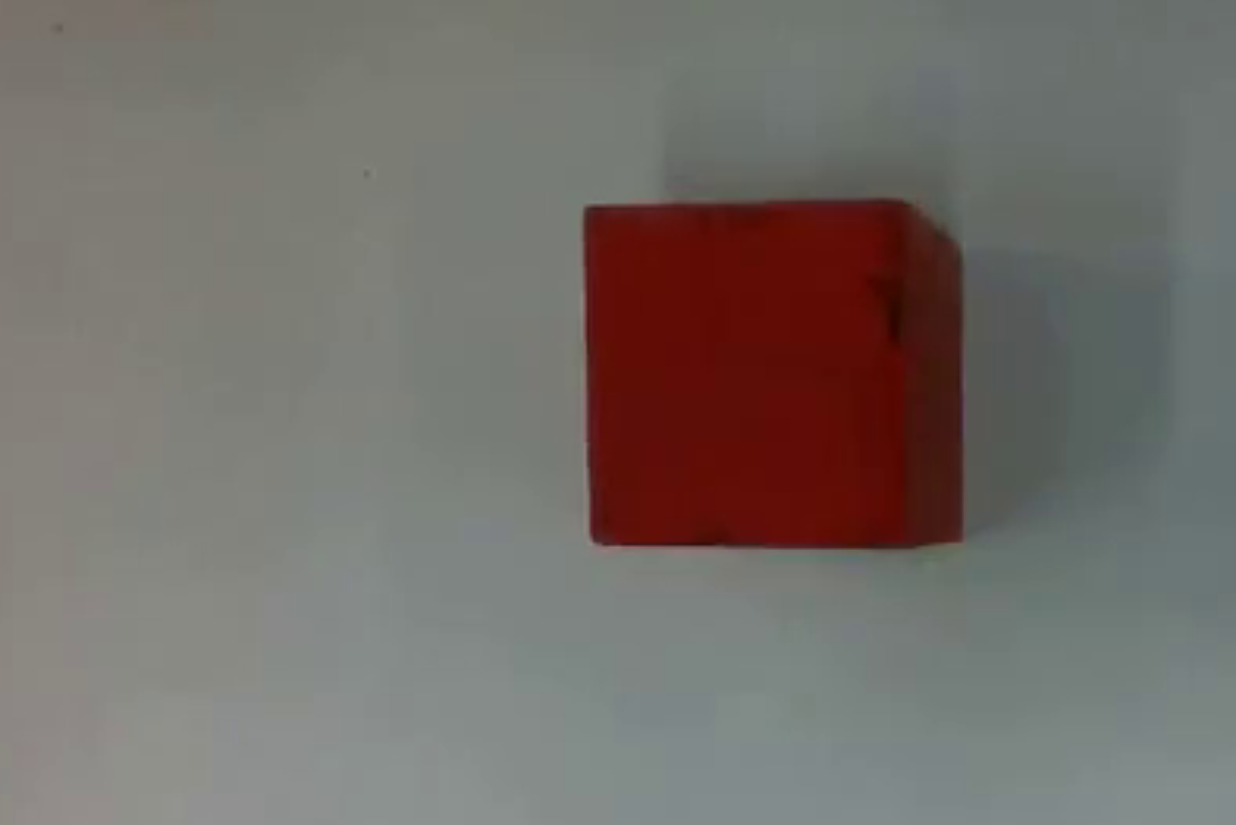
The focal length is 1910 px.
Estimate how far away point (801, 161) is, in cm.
32.2
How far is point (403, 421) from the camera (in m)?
0.339
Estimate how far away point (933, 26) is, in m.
0.317
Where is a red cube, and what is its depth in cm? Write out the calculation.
Position in the image: (773, 365)
Endpoints: (772, 203), (776, 548)
Span in the image = sqrt((776 - 772)**2 + (548 - 203)**2) = 345 px
Physical span ~ 4.9 cm
Distance = focal length * physical span / span in the image = 1910 * 4.9 / 345 = 27.1 cm
